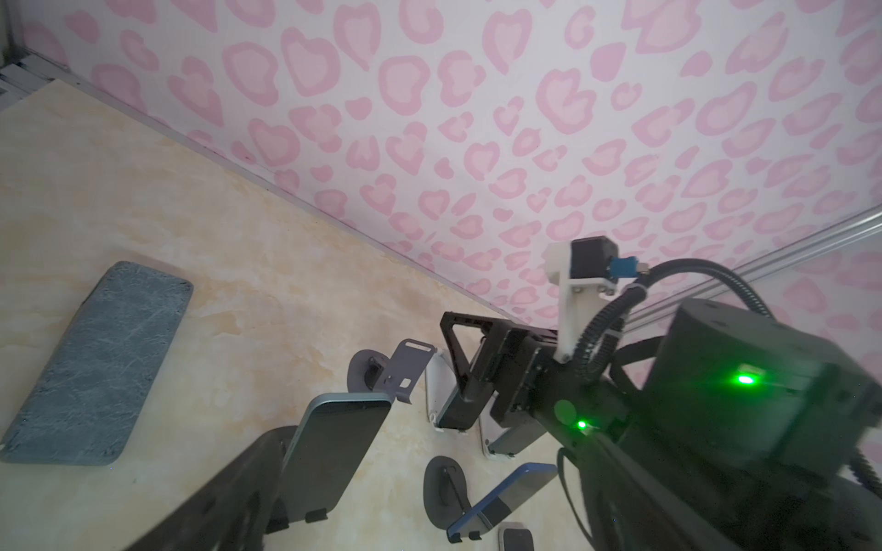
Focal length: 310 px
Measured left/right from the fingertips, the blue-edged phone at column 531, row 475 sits 11.2 cm right.
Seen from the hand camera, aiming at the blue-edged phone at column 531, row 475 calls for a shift down.
